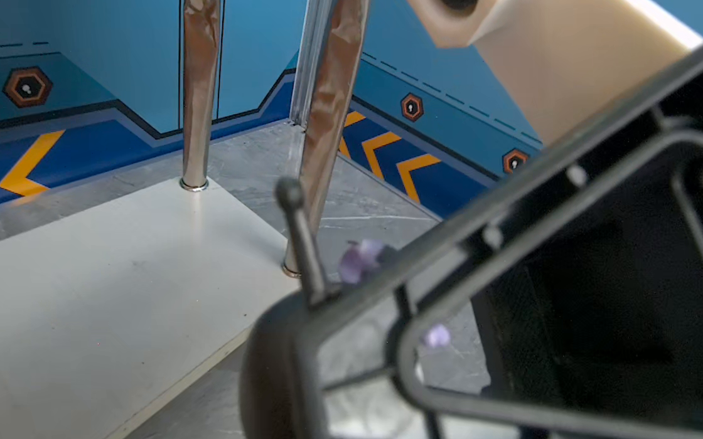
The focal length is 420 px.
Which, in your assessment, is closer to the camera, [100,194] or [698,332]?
[698,332]

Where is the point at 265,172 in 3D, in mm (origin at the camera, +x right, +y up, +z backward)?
(-134, 70, -650)

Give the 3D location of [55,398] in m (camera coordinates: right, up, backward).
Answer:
(-0.192, -0.108, -0.282)

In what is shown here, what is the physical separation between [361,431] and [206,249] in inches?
15.03

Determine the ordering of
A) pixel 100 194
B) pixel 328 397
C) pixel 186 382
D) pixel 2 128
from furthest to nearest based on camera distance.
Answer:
pixel 100 194, pixel 2 128, pixel 186 382, pixel 328 397

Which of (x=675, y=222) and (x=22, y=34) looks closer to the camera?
(x=675, y=222)

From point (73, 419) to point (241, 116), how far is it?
55.1cm

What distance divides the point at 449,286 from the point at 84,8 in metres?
0.56

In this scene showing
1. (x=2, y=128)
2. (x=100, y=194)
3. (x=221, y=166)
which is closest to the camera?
(x=2, y=128)

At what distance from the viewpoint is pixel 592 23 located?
9.8cm

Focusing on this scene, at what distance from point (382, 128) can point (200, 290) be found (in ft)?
1.61

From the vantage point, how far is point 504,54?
118 millimetres

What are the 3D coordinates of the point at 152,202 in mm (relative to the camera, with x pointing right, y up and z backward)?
(-206, 17, -439)

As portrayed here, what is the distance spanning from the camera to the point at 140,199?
0.44 m

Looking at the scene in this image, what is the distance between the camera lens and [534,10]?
106 millimetres

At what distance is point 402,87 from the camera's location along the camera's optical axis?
71.8cm

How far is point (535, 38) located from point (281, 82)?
72.1cm

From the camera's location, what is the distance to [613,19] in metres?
0.10

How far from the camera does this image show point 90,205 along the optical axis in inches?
20.02

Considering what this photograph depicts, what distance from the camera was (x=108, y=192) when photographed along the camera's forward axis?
531mm

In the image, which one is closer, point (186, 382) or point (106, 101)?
point (186, 382)

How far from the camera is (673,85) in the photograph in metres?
0.06
